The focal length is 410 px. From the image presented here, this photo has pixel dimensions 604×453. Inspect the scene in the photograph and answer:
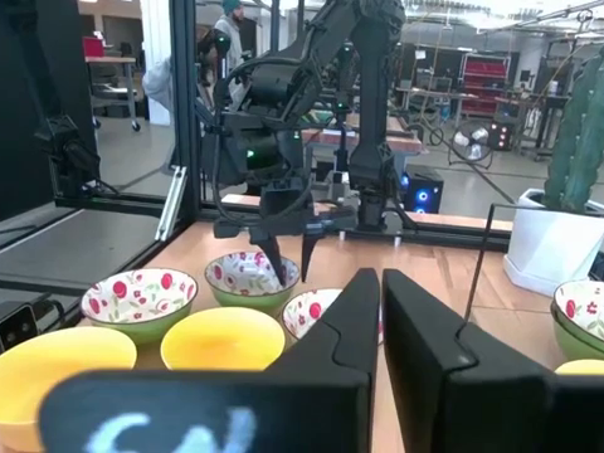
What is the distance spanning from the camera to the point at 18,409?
351mm

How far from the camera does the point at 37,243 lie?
2.39m

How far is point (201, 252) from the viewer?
690 mm

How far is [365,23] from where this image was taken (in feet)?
1.98

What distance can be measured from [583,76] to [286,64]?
1.334 feet

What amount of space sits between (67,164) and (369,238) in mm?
597

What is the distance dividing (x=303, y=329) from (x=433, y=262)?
0.33m

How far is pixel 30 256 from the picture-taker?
2240 mm

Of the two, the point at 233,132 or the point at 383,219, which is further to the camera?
the point at 383,219

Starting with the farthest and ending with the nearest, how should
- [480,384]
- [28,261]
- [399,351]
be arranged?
1. [28,261]
2. [399,351]
3. [480,384]

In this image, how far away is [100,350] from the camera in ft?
1.31

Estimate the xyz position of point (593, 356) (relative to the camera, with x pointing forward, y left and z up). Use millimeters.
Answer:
(351, -271, -121)

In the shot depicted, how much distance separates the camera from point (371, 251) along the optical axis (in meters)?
0.73

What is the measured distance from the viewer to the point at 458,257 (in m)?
0.72

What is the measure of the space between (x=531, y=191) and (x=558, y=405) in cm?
69.5

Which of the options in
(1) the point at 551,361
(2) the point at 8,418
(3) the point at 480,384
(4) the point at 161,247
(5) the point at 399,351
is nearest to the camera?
(3) the point at 480,384

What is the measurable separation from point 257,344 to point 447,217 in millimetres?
590

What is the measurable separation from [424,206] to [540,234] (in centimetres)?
213.5

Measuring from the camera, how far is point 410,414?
0.246 feet

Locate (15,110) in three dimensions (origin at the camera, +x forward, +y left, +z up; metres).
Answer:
(2.496, 1.650, 0.676)

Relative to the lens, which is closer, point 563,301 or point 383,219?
point 563,301

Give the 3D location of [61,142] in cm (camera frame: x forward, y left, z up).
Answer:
(79.1, 44.3, 15.5)

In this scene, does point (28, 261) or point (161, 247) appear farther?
point (28, 261)
